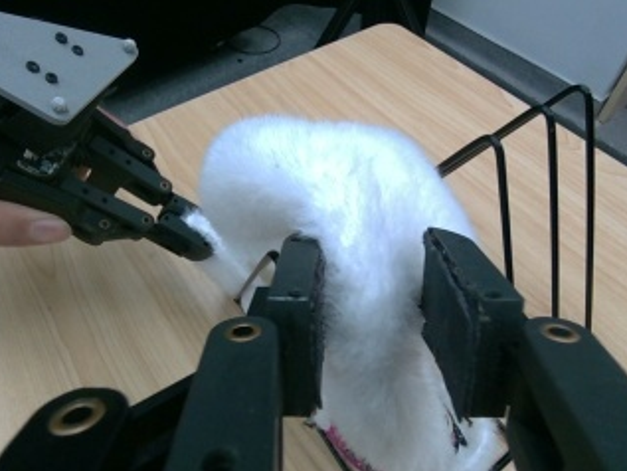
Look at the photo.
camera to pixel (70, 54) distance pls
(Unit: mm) ~189 mm
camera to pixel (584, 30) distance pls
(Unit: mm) ~1196 mm
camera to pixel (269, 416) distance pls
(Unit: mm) ~52 mm
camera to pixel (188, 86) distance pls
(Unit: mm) ~1542 mm
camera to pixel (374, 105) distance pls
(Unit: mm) ~454 mm
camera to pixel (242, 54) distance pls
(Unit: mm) ~1641 mm
